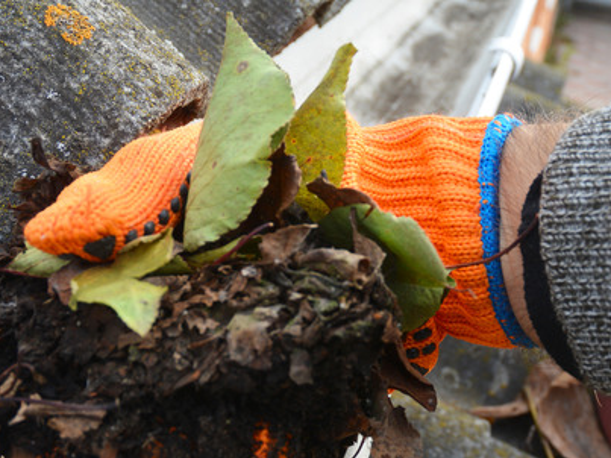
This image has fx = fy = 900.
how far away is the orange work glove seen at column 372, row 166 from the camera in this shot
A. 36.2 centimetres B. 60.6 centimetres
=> A.
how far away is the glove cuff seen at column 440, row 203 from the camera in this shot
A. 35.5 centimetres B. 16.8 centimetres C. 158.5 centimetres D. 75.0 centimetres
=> A.
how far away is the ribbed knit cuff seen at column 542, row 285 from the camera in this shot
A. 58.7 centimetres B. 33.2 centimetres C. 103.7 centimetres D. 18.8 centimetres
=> B.
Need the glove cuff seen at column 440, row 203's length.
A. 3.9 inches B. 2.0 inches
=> A.
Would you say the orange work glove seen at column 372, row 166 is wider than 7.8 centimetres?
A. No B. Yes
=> B.
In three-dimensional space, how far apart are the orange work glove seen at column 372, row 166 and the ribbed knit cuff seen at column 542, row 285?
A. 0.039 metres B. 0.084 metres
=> B.
